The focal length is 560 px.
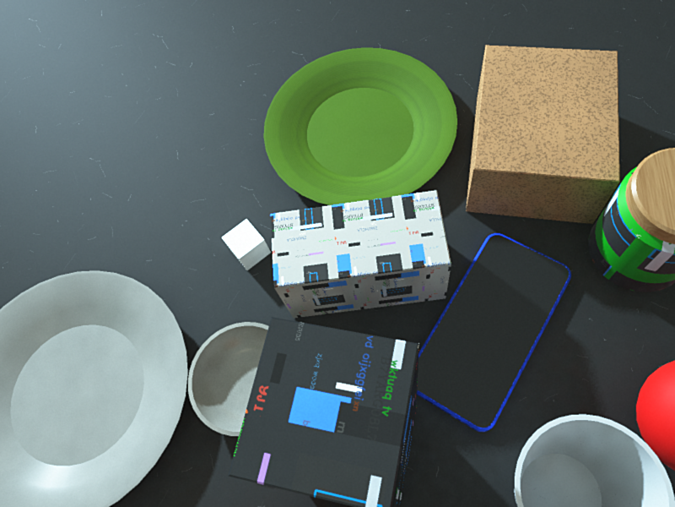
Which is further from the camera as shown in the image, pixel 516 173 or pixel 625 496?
pixel 516 173

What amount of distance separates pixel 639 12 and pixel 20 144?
0.623 meters

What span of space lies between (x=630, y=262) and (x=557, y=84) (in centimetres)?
14.8

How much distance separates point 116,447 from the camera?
0.428 meters

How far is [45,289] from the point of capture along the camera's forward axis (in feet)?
1.556

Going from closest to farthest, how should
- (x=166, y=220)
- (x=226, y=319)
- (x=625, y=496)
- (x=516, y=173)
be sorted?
(x=625, y=496) < (x=516, y=173) < (x=226, y=319) < (x=166, y=220)

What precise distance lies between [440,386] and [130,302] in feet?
0.846

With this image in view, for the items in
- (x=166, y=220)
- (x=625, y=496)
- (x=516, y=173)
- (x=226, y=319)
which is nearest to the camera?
(x=625, y=496)

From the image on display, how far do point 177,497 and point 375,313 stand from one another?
0.658 feet

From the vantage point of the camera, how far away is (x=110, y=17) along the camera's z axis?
62.7cm

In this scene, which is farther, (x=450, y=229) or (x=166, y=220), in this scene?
(x=166, y=220)

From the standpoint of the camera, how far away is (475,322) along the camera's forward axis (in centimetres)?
43.0

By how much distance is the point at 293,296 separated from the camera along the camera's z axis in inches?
16.21

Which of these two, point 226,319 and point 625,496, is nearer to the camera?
point 625,496

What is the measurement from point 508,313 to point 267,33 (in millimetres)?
377

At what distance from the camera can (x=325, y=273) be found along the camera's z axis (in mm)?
392

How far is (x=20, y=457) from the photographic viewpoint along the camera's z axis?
17.03 inches

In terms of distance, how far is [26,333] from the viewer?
47.0 centimetres

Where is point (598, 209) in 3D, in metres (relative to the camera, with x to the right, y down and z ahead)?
(0.203, -0.034, 0.438)

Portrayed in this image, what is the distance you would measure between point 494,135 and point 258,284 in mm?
223

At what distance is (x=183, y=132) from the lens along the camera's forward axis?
0.549m

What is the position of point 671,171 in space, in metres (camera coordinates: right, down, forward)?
(0.216, -0.053, 0.366)

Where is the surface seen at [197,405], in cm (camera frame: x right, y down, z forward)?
(-10.4, 11.2, 41.8)
